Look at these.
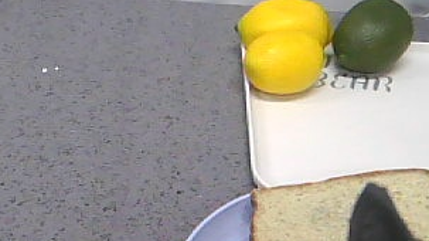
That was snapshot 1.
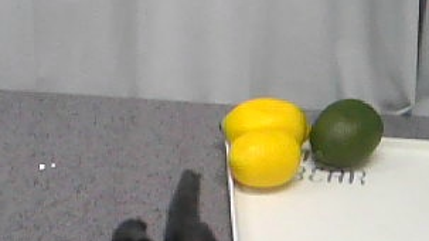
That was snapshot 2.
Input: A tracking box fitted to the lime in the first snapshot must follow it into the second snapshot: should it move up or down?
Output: down
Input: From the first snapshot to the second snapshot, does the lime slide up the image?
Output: no
